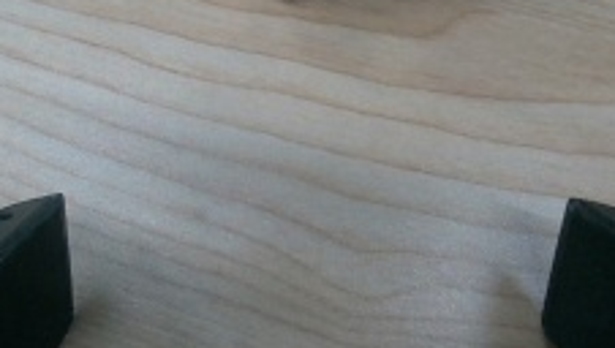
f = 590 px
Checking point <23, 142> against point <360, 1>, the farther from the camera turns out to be point <360, 1>.
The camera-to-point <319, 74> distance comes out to 12.6 centimeters.
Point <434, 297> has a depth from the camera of 10.3 centimeters.
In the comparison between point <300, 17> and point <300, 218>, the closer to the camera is point <300, 218>.
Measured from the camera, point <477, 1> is 14.0 centimeters away.
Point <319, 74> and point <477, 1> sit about 4.2 centimeters from each other.
